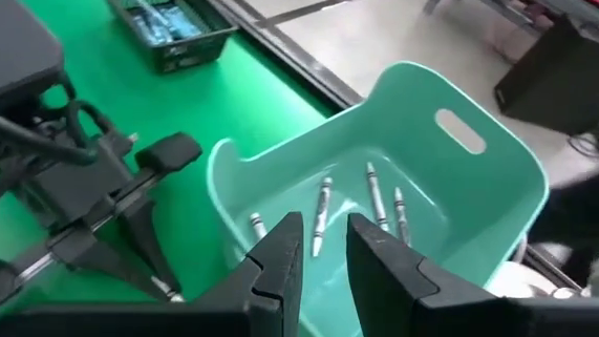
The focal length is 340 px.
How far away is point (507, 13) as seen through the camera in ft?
8.25

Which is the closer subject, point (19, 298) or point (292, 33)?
point (19, 298)

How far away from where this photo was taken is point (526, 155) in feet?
1.05

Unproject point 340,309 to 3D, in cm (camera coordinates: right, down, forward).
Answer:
(3.7, 12.6, 30.2)

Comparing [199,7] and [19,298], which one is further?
[199,7]

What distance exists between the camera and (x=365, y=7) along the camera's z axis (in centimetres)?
252.5

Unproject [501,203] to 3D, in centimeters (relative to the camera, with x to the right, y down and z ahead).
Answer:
(19.6, 3.4, 32.9)

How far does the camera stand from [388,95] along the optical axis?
0.37 meters

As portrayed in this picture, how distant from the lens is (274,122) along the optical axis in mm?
421

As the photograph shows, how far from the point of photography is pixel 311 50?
203.6 cm

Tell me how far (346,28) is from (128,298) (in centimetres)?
230.5

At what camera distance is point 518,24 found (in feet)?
8.14

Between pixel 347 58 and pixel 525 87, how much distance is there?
3.474 feet

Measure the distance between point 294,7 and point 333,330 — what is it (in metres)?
2.30

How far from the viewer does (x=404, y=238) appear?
1.183 ft

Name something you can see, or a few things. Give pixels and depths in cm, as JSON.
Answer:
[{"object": "teal bin", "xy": [490, 197], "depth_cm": 34.3}]

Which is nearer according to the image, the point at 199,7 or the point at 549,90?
the point at 199,7

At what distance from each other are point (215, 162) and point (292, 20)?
7.071 ft
